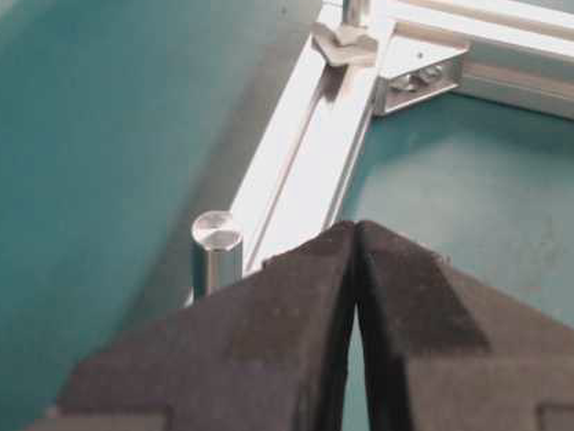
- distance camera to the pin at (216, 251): 192 millimeters
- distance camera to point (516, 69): 361 millimeters
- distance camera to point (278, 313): 97 millimeters
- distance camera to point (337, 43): 333 millimeters
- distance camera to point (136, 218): 309 millimeters
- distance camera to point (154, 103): 351 millimeters
